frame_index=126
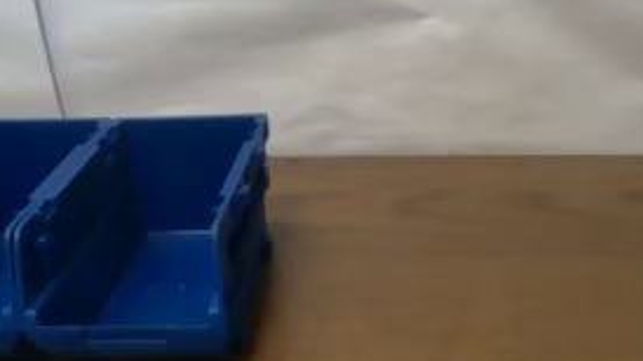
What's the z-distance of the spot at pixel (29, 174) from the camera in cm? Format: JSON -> {"value_cm": 51.4}
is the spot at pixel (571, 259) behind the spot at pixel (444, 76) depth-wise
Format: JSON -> {"value": false}
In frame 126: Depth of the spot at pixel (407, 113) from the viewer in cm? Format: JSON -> {"value_cm": 59.5}
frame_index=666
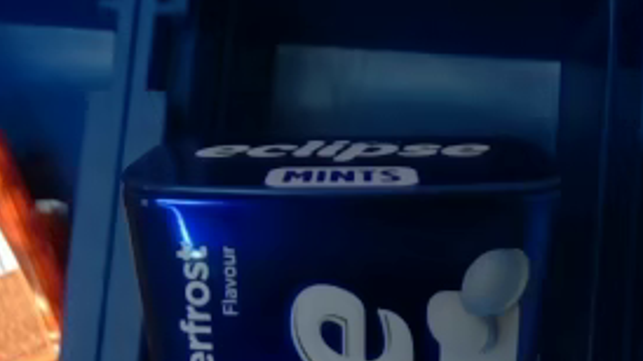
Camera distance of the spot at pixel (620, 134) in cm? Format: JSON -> {"value_cm": 15.3}
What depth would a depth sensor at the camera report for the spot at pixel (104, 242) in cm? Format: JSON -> {"value_cm": 13.5}
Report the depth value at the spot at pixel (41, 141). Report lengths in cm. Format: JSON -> {"value_cm": 22.2}
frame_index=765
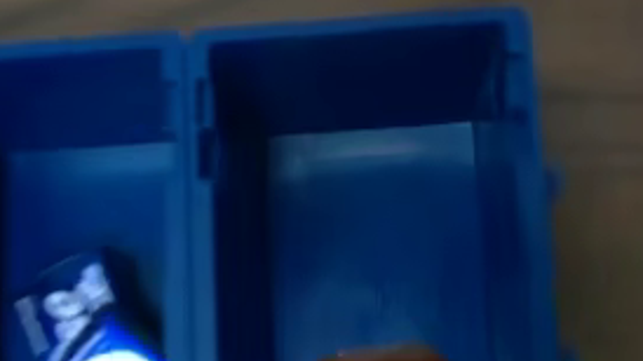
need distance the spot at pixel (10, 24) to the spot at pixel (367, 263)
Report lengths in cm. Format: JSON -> {"value_cm": 17.7}
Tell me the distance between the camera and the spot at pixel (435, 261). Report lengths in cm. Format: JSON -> {"value_cm": 28.7}
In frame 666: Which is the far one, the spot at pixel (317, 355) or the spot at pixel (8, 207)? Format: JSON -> {"value": "spot at pixel (8, 207)"}
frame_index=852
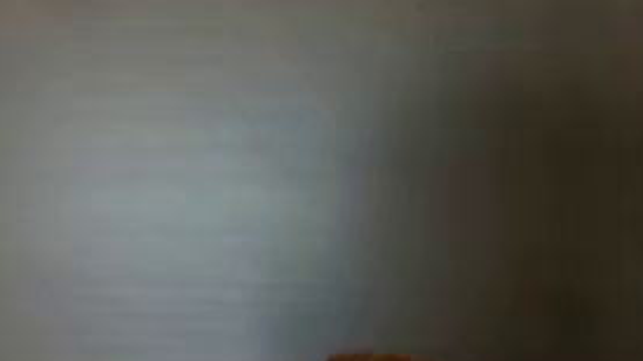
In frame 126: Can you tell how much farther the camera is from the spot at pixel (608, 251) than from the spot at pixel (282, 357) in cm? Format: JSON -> {"value_cm": 7.5}
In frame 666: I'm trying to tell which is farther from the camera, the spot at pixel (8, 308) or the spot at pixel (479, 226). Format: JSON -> {"value": "spot at pixel (8, 308)"}
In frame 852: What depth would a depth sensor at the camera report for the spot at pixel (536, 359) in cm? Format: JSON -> {"value_cm": 15.4}
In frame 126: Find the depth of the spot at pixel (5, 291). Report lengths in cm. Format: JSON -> {"value_cm": 45.9}
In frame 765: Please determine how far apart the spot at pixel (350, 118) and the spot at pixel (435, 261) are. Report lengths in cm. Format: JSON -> {"value_cm": 6.2}
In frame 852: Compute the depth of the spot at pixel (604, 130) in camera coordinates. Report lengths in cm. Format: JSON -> {"value_cm": 15.3}
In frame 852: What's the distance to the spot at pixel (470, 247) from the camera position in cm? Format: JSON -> {"value_cm": 15.6}
